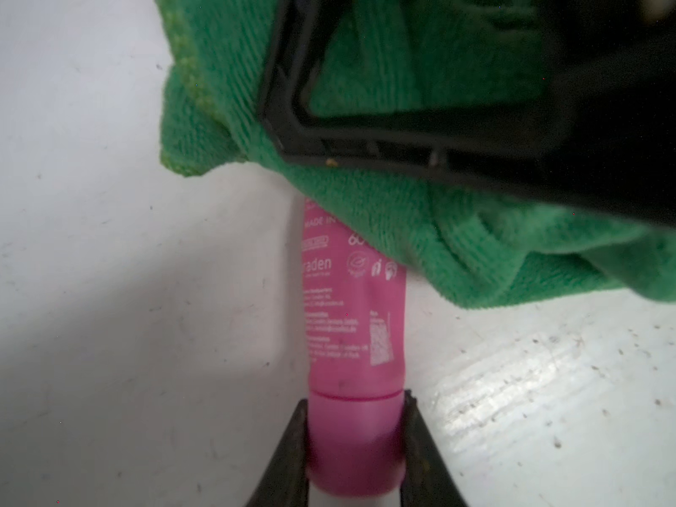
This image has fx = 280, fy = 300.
> What's the camera depth reading for the point at (x=60, y=150)?
(1) 8.1 cm
(2) 11.6 cm
2
> what depth is the point at (x=456, y=438) at
(1) 9.3 cm
(2) 4.8 cm
1
> How far do you reckon the point at (x=94, y=246) is from the point at (x=456, y=438)?
(1) 14.5 cm
(2) 21.4 cm
1
> The point at (x=473, y=313) — depth?
(1) 5.4 cm
(2) 9.6 cm
2
> Estimate how far from the lens the point at (x=44, y=332) is.
(1) 6.5 cm
(2) 10.9 cm
(3) 30.1 cm
(4) 18.1 cm
2
